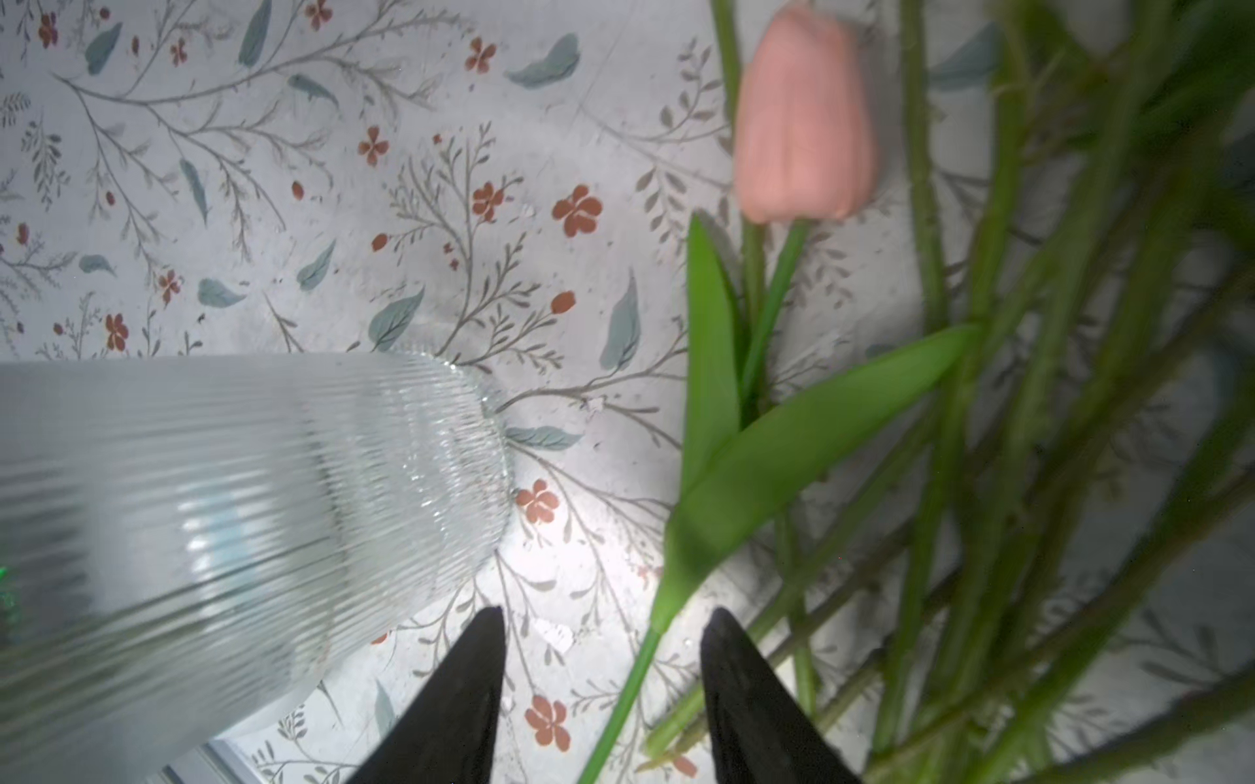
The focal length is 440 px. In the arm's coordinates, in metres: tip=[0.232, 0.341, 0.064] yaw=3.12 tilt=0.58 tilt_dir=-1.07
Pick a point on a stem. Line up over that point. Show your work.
Stem: at (651, 641)
Where the gripper would land: (650, 549)
Error right in the picture: about 0.002 m
Error up in the picture: about -0.026 m
Picture right, in the arm's axes = (cos(yaw), sin(yaw)) = (cos(3.12), sin(3.12)) = (-1.000, 0.022)
Picture up, in the arm's axes = (-sin(yaw), cos(yaw)) = (-0.022, -1.000)
Move = error right * picture right + error up * picture up = 0.002 * (-1.000, 0.022) + (-0.026) * (-0.022, -1.000) = (-0.001, 0.026) m
Target = tip + move = (0.232, 0.341) + (-0.001, 0.026) = (0.231, 0.367) m
Distance to move = sqrt((-0.001)^2 + 0.026^2) = 0.026 m
Lined up already (within 0.02 m)? 0.026 >= 0.02, so no
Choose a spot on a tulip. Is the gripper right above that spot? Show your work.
Tulip: at (804, 159)
Where the gripper would land: (650, 549)
Error right in the picture: about 0.044 m
Error up in the picture: about 0.100 m
Picture right, in the arm's axes = (cos(yaw), sin(yaw)) = (cos(3.12), sin(3.12)) = (-1.000, 0.022)
Picture up, in the arm's axes = (-sin(yaw), cos(yaw)) = (-0.022, -1.000)
Move = error right * picture right + error up * picture up = 0.044 * (-1.000, 0.022) + 0.100 * (-0.022, -1.000) = (-0.046, -0.099) m
Target = tip + move = (0.232, 0.341) + (-0.046, -0.099) = (0.186, 0.242) m
Distance to move = sqrt((-0.046)^2 + (-0.099)^2) = 0.109 m
Lined up (within 0.02 m)? 0.109 >= 0.02, so no
